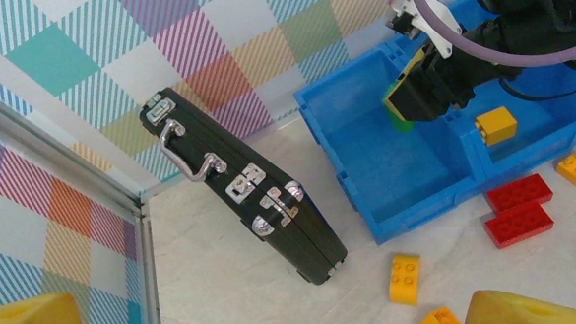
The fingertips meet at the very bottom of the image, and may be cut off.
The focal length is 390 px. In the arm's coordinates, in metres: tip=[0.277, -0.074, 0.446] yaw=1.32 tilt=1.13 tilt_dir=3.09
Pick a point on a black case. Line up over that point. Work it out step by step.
Black case: pixel (245, 190)
Spot straight below the gripper: below the image
Error right in the image: about -0.111 m
Error up in the image: about 0.185 m
Image right, in the arm's axes = (cos(yaw), sin(yaw)) = (cos(1.32), sin(1.32)) = (0.248, 0.969)
Image up, in the arm's axes = (-sin(yaw), cos(yaw)) = (-0.969, 0.248)
Move = error right * image right + error up * image up = -0.111 * (0.248, 0.969) + 0.185 * (-0.969, 0.248) = (-0.207, -0.062) m
Target = tip + move = (0.277, -0.074) + (-0.207, -0.062) = (0.070, -0.136) m
Distance to move = sqrt((-0.207)^2 + (-0.062)^2) = 0.216 m
Already lined up (within 0.02 m)? 0.216 >= 0.02, so no
